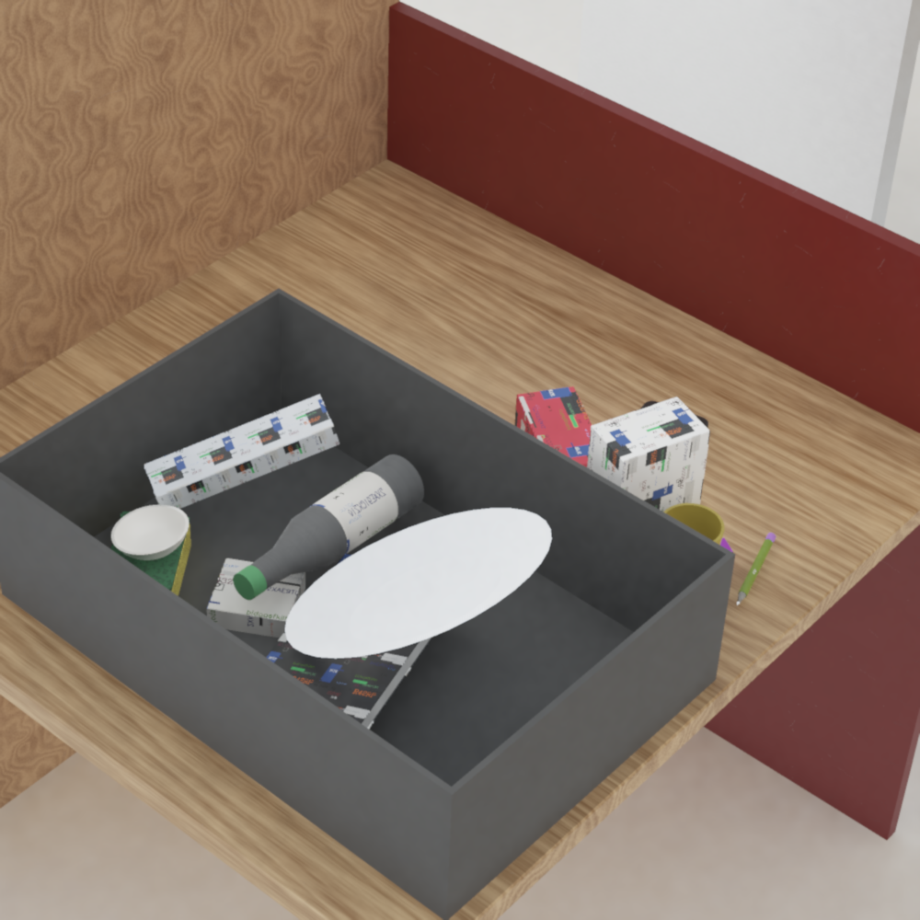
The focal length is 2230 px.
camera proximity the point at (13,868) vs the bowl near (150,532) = bowl near (150,532)
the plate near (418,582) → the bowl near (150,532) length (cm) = 33
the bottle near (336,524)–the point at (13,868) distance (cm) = 85
